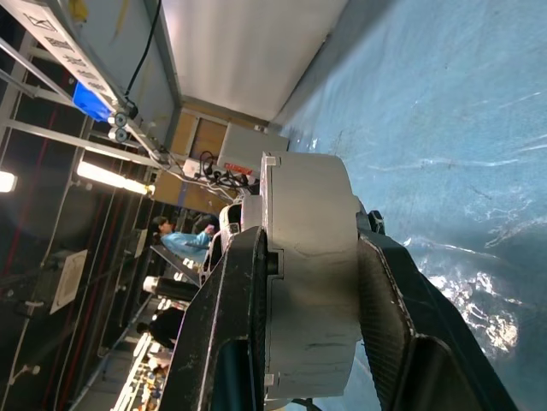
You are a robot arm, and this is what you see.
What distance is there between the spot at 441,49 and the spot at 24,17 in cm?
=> 46.0
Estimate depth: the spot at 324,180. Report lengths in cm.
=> 10.0
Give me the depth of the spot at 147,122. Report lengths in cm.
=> 86.9
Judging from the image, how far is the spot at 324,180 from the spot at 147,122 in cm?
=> 86.3
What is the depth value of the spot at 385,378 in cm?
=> 6.9
